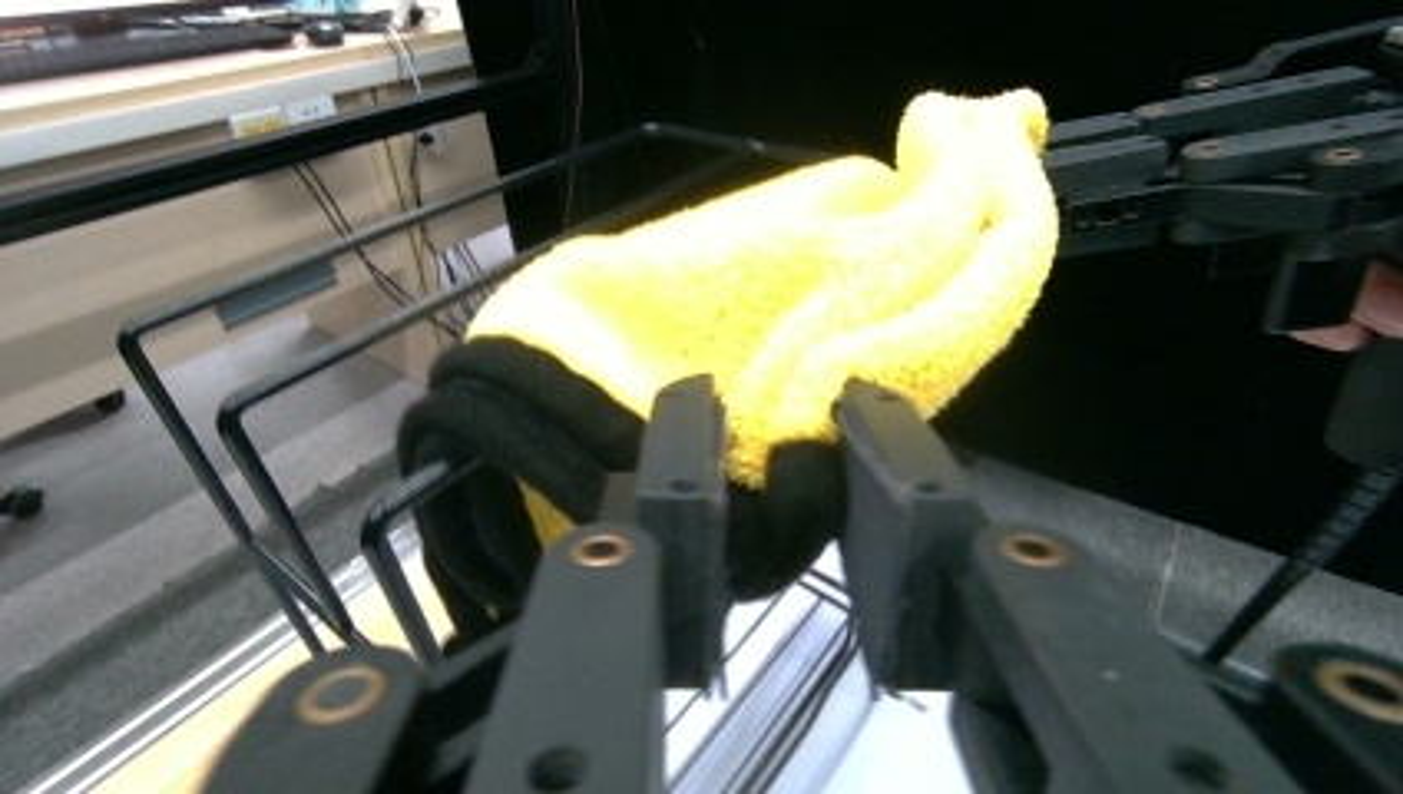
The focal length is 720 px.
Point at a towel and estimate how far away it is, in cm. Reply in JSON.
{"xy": [775, 315], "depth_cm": 13.2}
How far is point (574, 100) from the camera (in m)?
1.218
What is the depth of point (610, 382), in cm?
12.0
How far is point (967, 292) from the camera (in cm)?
13.1
